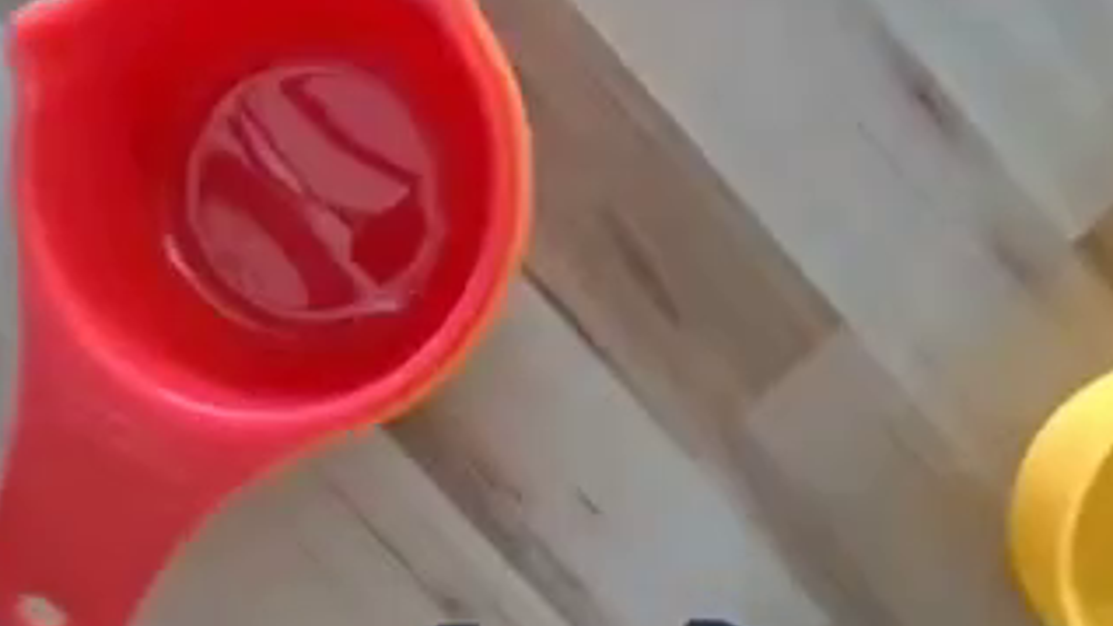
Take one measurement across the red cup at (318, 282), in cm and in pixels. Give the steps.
Physical span ≈ 7.8 cm
Edge pixels: (21, 264), (500, 294)
Span in pixels = sqrt((500 - 21)^2 + (294 - 264)^2) = 480 px
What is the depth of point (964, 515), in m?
0.245
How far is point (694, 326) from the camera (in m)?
0.239
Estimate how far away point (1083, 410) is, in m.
0.220
